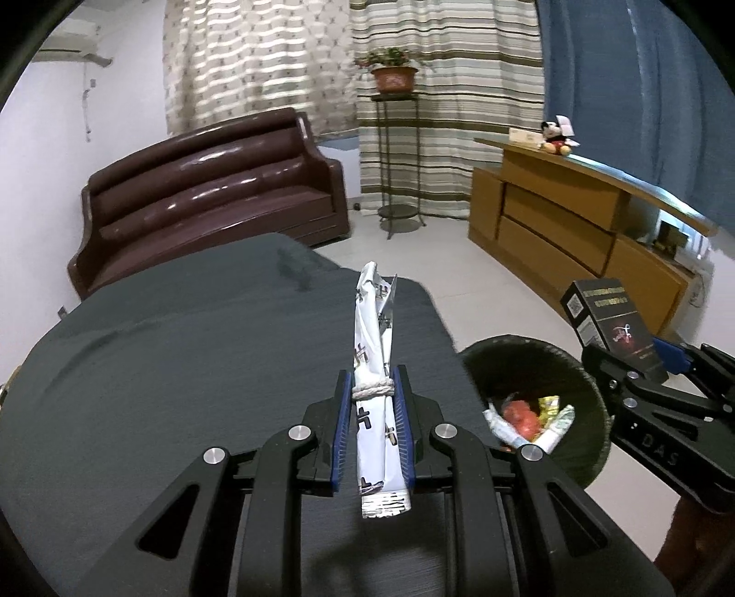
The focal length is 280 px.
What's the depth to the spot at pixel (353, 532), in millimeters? 122 mm
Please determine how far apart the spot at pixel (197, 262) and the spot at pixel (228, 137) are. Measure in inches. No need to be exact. 68 in
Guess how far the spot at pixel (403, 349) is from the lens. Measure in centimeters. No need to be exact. 23 cm
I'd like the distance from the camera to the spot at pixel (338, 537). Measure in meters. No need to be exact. 0.12 m
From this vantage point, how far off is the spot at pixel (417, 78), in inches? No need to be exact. 55 in
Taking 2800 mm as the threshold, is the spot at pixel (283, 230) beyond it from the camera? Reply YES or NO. NO
